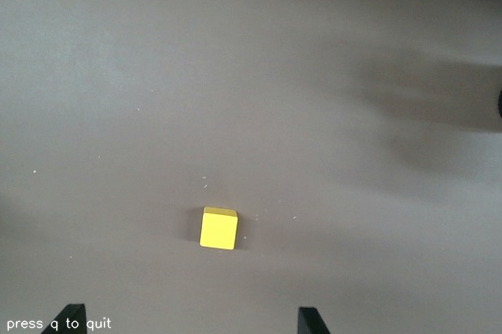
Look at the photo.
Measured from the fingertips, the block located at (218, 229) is 14.3 inches away.
